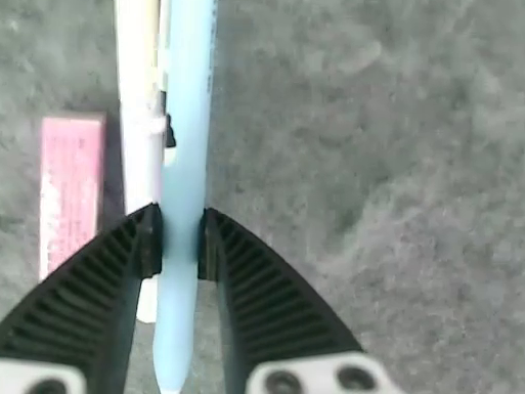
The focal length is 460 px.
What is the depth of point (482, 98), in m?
0.139
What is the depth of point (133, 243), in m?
0.111
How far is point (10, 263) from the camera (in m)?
0.153
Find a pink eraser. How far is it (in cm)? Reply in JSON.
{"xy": [73, 138], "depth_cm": 13.3}
